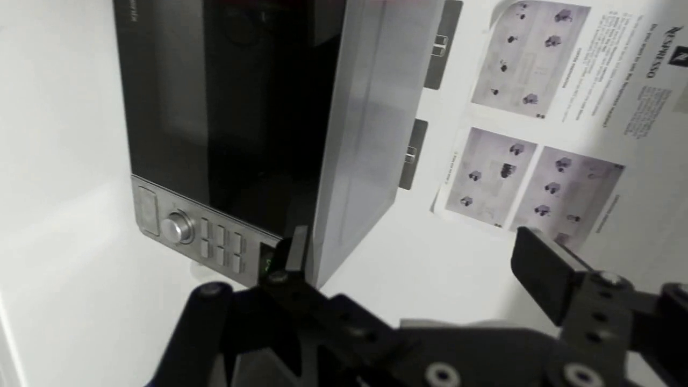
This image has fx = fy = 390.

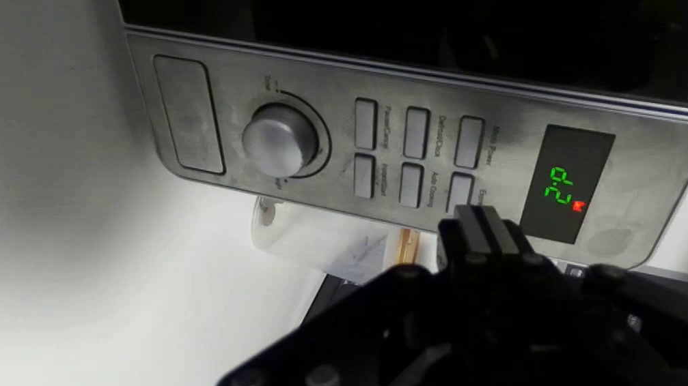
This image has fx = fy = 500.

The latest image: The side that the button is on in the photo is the right.
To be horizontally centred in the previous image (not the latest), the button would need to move right.
